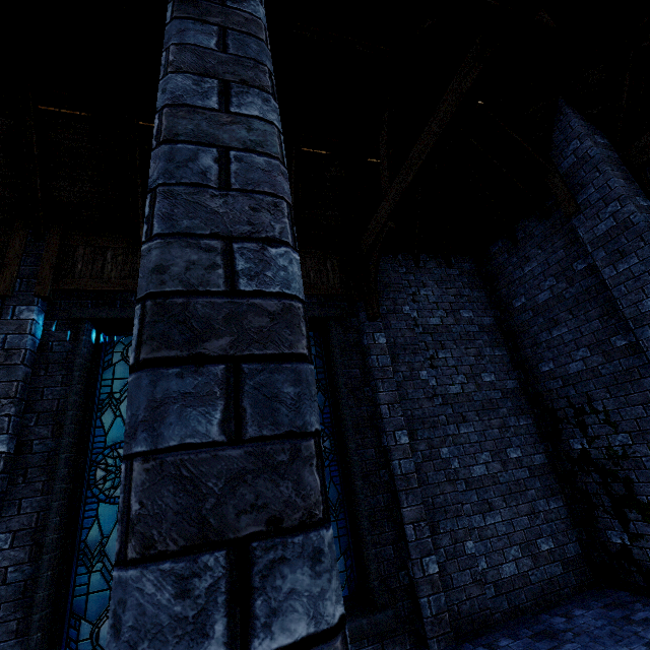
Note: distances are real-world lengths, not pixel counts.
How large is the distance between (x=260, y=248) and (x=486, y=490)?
678 cm

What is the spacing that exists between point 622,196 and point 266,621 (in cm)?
732

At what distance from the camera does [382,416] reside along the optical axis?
237 inches

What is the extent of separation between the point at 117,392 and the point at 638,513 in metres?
8.87

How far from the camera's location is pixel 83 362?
5180mm

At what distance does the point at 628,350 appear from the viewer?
18.0ft

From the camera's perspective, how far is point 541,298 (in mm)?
6953

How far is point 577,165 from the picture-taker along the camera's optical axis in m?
5.96

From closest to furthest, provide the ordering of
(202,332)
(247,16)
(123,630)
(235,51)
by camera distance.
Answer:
(123,630)
(202,332)
(235,51)
(247,16)

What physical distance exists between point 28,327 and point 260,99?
5668 millimetres

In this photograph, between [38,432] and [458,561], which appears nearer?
[38,432]

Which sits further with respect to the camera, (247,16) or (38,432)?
(38,432)

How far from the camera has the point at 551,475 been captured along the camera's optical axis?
653 centimetres

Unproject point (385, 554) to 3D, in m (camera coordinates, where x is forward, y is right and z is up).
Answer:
(5.29, 0.98, -3.73)

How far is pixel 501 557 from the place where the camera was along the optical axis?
558cm

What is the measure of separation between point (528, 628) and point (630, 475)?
2.97 metres

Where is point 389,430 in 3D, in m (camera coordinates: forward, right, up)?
(5.90, 1.17, -1.91)

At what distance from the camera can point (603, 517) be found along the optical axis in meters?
5.88

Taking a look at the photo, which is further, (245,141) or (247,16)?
(247,16)

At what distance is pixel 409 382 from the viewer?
21.4 feet

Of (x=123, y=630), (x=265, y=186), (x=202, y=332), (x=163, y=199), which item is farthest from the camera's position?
(x=265, y=186)

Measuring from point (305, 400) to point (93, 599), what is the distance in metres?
5.71

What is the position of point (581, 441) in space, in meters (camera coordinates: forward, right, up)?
(6.23, 4.91, -2.23)
